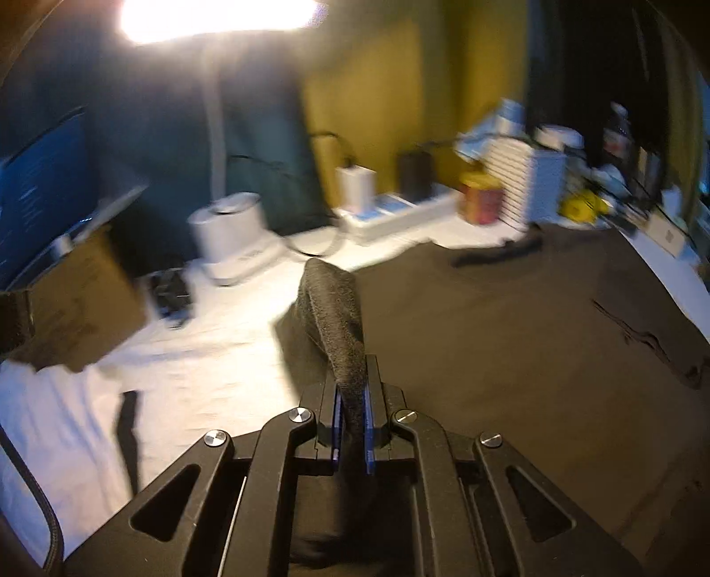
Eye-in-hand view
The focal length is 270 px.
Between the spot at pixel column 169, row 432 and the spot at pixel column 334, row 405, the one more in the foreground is the spot at pixel column 334, row 405.
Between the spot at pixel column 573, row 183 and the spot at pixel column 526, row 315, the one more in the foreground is the spot at pixel column 526, row 315.
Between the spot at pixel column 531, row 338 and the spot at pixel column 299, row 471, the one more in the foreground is the spot at pixel column 299, row 471.
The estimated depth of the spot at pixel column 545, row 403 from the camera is 0.15 m.
